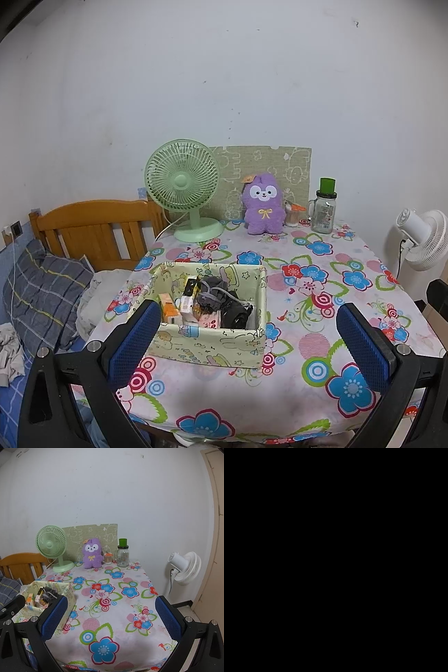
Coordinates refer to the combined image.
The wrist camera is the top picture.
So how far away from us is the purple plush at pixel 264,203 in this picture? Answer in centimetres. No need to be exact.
approx. 69 cm
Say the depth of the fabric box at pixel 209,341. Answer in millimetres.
approx. 254 mm
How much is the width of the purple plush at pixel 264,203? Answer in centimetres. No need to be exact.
approx. 13 cm
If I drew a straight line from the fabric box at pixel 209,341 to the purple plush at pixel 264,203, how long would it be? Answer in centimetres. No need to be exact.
approx. 52 cm
